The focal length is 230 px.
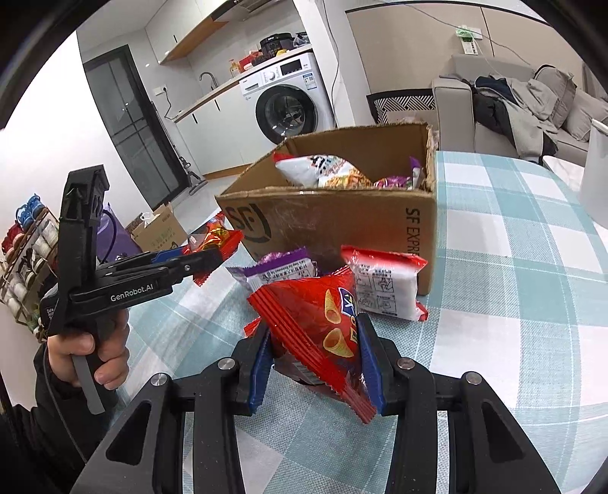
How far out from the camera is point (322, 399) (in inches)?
6.62

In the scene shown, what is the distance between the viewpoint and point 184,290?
32.6 centimetres

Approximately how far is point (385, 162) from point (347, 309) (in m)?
0.256

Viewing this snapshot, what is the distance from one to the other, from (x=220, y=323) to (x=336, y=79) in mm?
1482

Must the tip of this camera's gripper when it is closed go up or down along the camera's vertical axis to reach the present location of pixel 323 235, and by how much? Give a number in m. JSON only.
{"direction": "up", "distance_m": 0.060}

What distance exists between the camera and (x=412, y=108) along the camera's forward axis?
1508mm

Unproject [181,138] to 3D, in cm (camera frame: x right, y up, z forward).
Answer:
(-168.7, 157.3, 226.7)

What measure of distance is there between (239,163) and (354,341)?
2530 mm

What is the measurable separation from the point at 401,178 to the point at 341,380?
0.198 metres

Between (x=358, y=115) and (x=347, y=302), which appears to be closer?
(x=347, y=302)

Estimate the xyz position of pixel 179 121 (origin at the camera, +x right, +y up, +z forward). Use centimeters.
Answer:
(-163.1, 171.4, 207.2)

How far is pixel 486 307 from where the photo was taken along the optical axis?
0.173 m

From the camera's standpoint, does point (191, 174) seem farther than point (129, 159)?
Yes

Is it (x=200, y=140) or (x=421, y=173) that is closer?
(x=421, y=173)

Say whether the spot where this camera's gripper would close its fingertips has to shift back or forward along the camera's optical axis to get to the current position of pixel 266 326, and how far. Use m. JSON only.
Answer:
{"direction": "back", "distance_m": 0.027}

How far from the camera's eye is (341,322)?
0.346ft

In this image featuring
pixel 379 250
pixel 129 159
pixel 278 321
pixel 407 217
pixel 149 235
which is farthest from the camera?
pixel 129 159

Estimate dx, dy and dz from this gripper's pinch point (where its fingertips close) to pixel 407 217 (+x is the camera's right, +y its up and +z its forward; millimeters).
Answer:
(62, 68, 19)

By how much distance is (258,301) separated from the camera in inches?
3.71

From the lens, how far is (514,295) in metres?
0.167

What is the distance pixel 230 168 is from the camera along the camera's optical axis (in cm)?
235.4

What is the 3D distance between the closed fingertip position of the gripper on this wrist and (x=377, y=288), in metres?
0.067

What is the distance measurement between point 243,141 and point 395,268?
7.548 ft

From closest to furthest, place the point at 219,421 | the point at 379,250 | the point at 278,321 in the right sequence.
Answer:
the point at 219,421 → the point at 278,321 → the point at 379,250

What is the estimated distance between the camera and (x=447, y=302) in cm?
19.4

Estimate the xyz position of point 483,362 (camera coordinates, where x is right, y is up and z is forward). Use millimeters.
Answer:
(138, -82, 142)

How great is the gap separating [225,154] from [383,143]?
2.441m
